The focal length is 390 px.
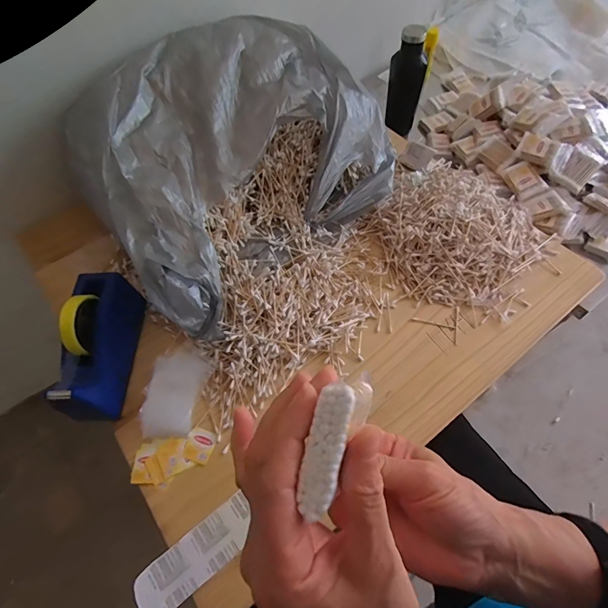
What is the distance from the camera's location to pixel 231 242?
628 mm

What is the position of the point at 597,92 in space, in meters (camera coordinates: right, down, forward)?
(0.686, -0.495, 0.904)

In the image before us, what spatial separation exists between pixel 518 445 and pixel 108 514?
107.1 cm

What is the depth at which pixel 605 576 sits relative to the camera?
225mm

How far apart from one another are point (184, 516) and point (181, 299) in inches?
11.82

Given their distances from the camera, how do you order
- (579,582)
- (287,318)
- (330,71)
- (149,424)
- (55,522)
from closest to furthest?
(579,582), (149,424), (287,318), (330,71), (55,522)

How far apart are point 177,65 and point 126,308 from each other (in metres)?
0.393

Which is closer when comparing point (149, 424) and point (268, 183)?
point (149, 424)

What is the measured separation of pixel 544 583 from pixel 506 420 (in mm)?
866

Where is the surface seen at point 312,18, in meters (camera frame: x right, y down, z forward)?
(0.031, -1.045, 1.416)

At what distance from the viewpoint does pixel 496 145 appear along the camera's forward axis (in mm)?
758

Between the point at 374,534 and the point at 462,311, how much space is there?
1.666 ft

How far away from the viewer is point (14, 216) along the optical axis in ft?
3.521

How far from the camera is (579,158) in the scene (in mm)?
714

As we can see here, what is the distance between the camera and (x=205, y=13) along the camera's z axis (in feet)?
4.780

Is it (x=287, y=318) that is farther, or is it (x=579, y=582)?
(x=287, y=318)

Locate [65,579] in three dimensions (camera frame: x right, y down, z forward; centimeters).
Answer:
(-56.4, 65.2, 91.5)

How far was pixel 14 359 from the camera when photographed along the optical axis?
3.567ft

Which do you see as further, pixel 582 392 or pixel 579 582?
pixel 582 392

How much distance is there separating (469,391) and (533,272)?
0.769 feet

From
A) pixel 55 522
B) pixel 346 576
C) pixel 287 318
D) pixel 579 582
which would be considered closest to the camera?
pixel 346 576

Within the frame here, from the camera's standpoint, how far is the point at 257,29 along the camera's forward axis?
0.646 metres

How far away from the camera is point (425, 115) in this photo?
0.921 m
